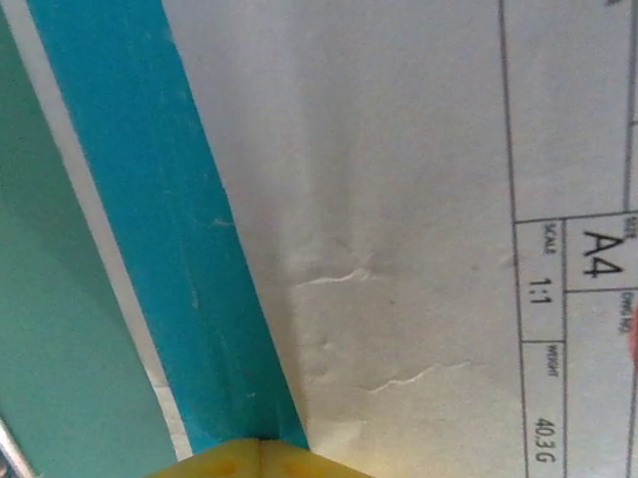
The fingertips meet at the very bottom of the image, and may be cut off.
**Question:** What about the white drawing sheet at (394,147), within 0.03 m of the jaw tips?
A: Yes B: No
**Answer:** B

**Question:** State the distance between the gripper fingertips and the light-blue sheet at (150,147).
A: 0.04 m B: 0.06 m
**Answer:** B

